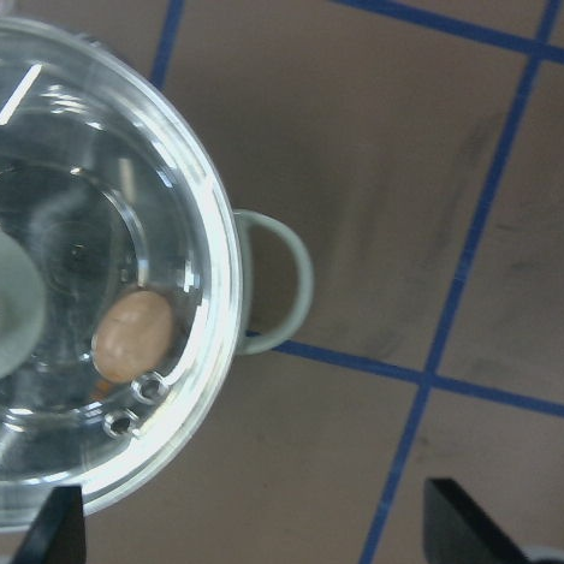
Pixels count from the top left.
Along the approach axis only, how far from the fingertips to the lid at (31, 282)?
7.5 centimetres
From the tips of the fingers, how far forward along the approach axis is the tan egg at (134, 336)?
14.0 centimetres
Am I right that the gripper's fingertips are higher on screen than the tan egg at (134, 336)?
no
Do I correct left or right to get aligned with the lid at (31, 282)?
left
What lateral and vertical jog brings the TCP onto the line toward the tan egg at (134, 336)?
left by 5.2 centimetres, up by 2.0 centimetres
